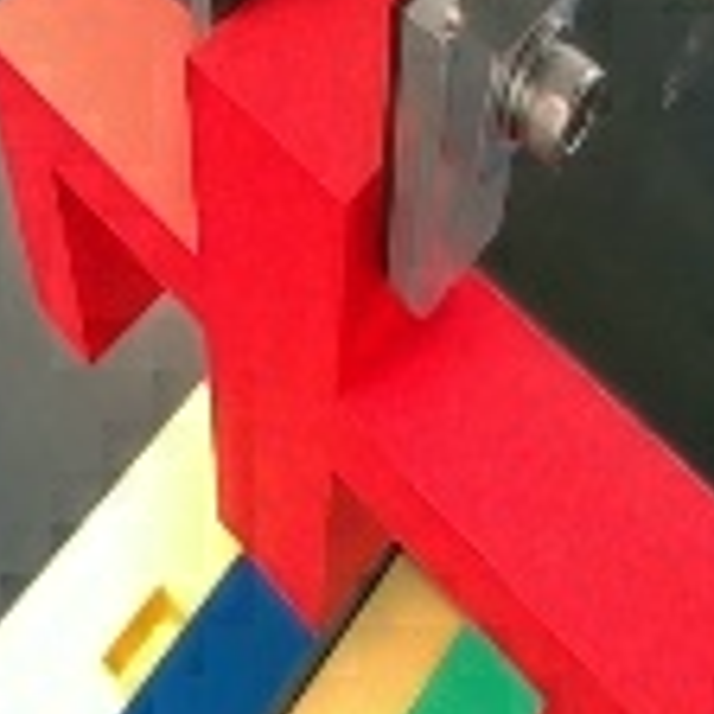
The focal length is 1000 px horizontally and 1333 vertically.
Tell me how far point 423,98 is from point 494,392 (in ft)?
0.168

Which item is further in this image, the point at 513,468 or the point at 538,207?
the point at 538,207

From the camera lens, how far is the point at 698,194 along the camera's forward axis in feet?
1.346

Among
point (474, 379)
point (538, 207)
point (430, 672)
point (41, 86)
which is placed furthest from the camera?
point (538, 207)

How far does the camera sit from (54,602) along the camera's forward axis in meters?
0.369

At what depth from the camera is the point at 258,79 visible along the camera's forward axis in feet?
0.468

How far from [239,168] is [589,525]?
0.067m

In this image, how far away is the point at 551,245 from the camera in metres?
0.485

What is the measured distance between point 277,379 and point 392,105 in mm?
49

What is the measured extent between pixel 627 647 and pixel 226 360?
7.6 centimetres

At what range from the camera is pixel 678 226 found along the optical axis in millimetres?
425

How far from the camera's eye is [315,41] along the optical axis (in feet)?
0.483

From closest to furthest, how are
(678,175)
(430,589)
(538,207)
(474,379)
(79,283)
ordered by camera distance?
(474,379) → (79,283) → (430,589) → (678,175) → (538,207)

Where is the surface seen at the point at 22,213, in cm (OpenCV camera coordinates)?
(-7.6, -2.5, 22.2)

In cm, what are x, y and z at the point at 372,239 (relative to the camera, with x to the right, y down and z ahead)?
(0.2, -1.3, 14.3)

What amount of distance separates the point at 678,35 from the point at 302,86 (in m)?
0.283

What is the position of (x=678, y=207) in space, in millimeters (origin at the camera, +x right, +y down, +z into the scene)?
(132, -46, 420)

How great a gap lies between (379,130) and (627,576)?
6.2cm

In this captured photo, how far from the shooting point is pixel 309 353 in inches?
6.14

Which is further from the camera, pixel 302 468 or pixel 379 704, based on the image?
pixel 379 704

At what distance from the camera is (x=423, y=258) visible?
138mm

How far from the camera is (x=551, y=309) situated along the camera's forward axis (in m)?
0.507

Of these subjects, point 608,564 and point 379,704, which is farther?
point 379,704
